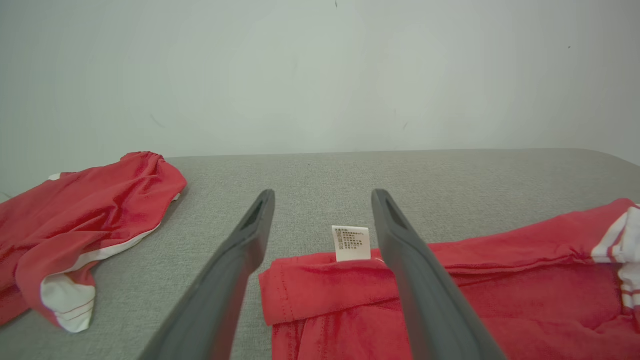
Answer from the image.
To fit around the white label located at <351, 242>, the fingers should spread 2.5 centimetres.
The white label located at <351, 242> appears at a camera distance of 17.4 centimetres.
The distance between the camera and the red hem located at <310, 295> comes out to 16.5 centimetres.
